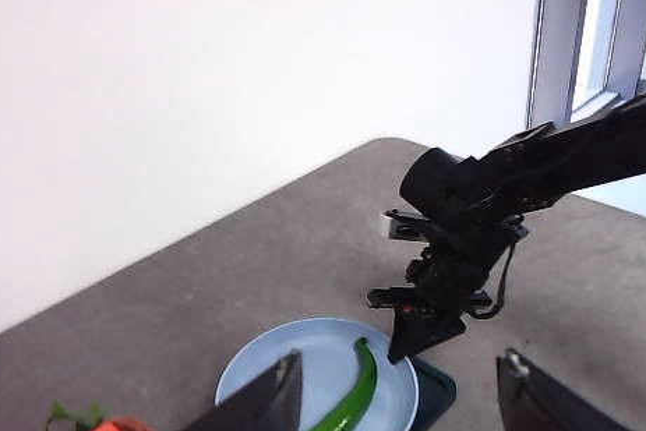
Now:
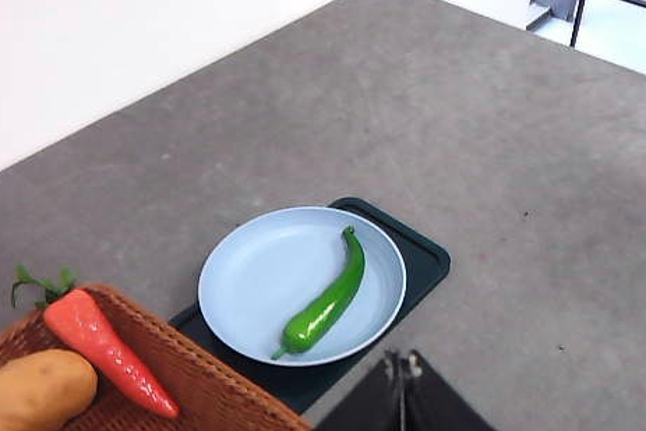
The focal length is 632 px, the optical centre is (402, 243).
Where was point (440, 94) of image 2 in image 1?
hidden
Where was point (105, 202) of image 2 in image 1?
[132, 341]
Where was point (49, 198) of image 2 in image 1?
[80, 338]
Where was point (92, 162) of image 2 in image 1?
[122, 304]
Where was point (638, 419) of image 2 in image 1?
out of view
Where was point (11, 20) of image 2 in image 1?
[61, 180]
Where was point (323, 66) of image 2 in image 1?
[334, 211]
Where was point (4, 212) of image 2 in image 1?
[38, 352]
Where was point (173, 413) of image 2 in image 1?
out of view
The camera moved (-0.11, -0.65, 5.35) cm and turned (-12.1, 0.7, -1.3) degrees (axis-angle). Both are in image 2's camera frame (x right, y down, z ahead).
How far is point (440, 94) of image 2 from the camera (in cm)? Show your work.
Match in image 1: hidden, so can't triangulate
Estimated depth ~ 90.5 cm
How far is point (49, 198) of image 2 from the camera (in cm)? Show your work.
Match in image 1: (80, 338)
Lens distortion: small
Corrected for the turn = (80, 338) rotated by (12.1, -0.7, 1.3) degrees = (72, 197)
Disparity in x = 72 - 49 = 23 px
Pixels from centre = 72 - 402 = -330 px
Depth = (focal length * move right - pixels from centre * move ahead) / disparity = (632 * (-0.11) - (-330) * 5.35) / 23 = (-69.52 - (-1765.5)) / 23 = 1695.98 / 23 = 73.7 cm
